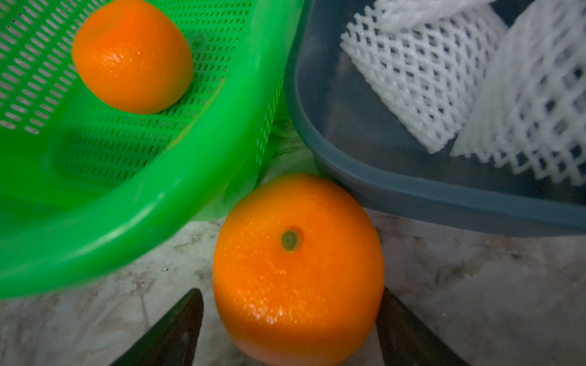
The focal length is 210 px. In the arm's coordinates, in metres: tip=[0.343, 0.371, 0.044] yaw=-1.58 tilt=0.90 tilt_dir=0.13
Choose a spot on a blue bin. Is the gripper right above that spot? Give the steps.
Blue bin: at (443, 202)
Spot straight below the gripper: (290, 298)
Gap right in the picture ≈ 0.054 m
Gap up in the picture ≈ 0.027 m
Picture right, in the arm's axes = (cos(yaw), sin(yaw)) = (cos(-1.58), sin(-1.58)) = (-0.009, -1.000)
Picture up, in the arm's axes = (-sin(yaw), cos(yaw)) = (1.000, -0.009)
Move = gap right × picture right + gap up × picture up = 0.054 × (-0.009, -1.000) + 0.027 × (1.000, -0.009) = (0.027, -0.054) m
New position = tip + move = (0.343, 0.371) + (0.027, -0.054) = (0.370, 0.317) m
Distance to move = √(0.027² + (-0.054)²) = 0.060 m
Lined up (within 0.02 m)? 0.060 ≥ 0.02, so no
